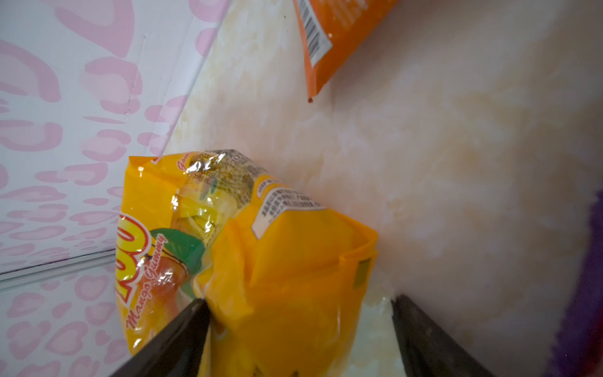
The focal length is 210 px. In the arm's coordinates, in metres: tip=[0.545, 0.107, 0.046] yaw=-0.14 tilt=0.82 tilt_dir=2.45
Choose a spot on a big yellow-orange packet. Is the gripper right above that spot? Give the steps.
Big yellow-orange packet: at (336, 22)
Going straight down, the gripper lands at: (297, 310)
Error right in the picture ~ 0.017 m
Error up in the picture ~ 0.107 m
Picture right, in the arm's axes = (cos(yaw), sin(yaw)) = (cos(-0.14), sin(-0.14)) = (0.990, -0.140)
Picture up, in the arm's axes = (-sin(yaw), cos(yaw)) = (0.140, 0.990)
Move = error right * picture right + error up * picture up = 0.017 * (0.990, -0.140) + 0.107 * (0.140, 0.990) = (0.032, 0.104) m
Goal = tip + move = (0.545, 0.107) + (0.032, 0.104) = (0.577, 0.211) m
Length of the move = sqrt(0.032**2 + 0.104**2) = 0.109 m
Lined up (within 0.02 m)? 0.109 >= 0.02, so no
